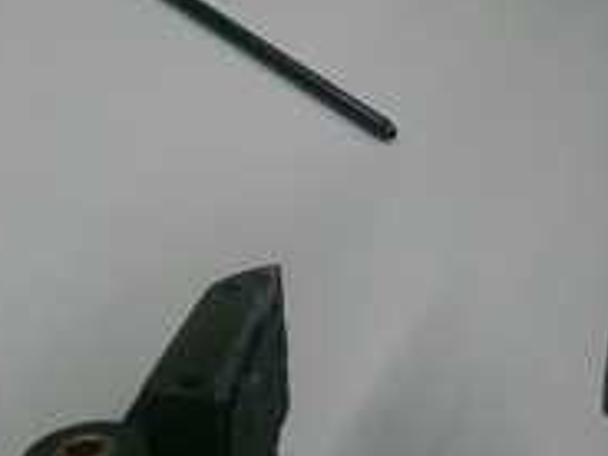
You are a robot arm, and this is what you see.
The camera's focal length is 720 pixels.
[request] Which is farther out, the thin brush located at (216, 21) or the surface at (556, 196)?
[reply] The thin brush located at (216, 21)
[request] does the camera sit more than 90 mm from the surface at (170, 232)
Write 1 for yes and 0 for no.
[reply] 1
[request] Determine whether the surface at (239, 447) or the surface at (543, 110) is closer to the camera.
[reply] The surface at (239, 447)
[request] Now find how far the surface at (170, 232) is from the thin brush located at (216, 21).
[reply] 86 mm
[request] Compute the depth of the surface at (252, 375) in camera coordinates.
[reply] 84 mm
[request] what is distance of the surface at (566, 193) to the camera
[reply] 218 mm
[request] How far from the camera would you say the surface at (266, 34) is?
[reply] 254 mm
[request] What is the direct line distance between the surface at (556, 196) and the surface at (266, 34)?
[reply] 113 mm
